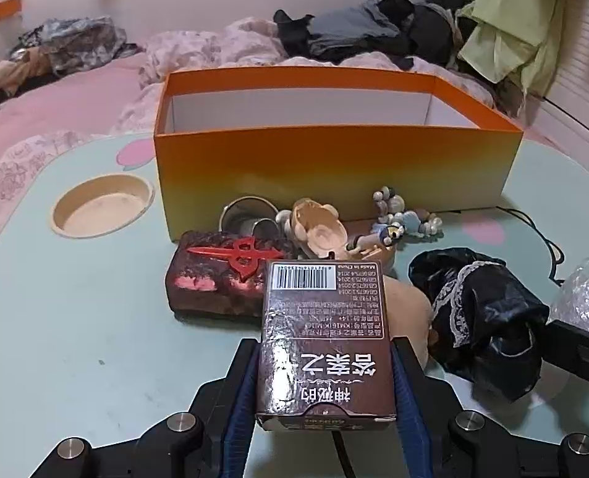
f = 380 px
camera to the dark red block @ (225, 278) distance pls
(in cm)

16.0 cm.

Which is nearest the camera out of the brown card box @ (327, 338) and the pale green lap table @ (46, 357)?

The brown card box.

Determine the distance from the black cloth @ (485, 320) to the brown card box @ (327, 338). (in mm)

66 mm.

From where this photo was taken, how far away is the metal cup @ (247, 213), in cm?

20.6 cm.

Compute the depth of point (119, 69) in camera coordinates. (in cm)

109.7 cm.

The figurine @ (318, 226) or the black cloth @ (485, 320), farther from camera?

The figurine.

